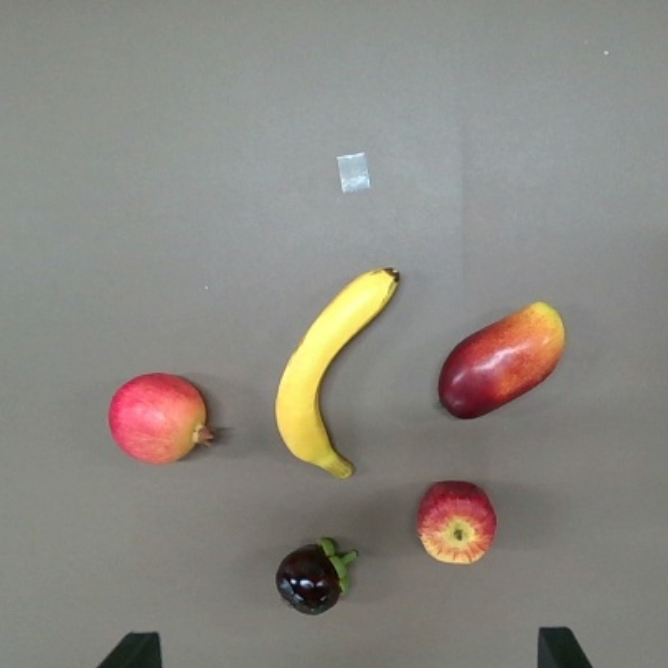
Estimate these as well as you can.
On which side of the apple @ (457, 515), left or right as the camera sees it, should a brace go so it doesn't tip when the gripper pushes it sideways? Right.
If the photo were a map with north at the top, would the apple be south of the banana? Yes.
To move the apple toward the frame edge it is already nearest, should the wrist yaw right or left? Left.
